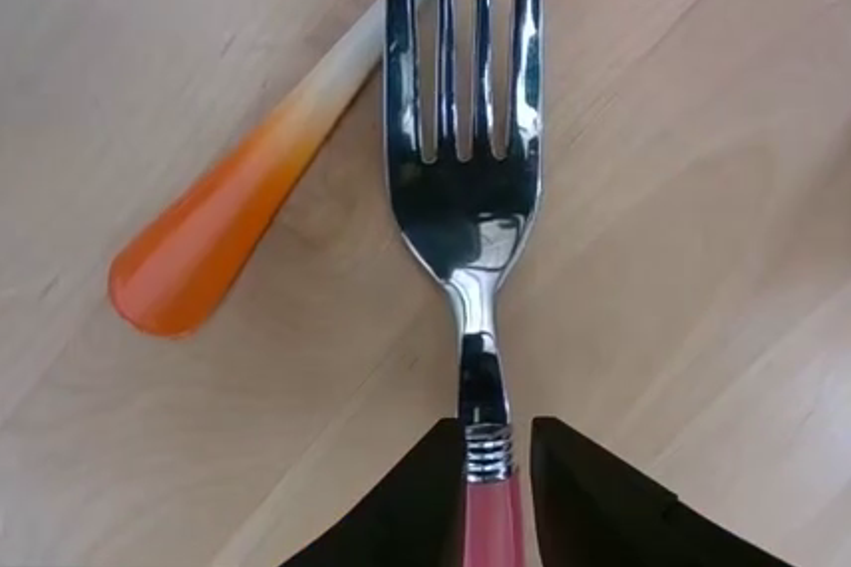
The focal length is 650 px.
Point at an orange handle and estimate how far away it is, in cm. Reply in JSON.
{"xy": [223, 225], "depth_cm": 10.9}
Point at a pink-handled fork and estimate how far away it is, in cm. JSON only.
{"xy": [470, 146], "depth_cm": 10.7}
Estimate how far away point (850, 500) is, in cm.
13.9
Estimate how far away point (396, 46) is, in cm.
10.4
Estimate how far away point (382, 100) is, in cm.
10.8
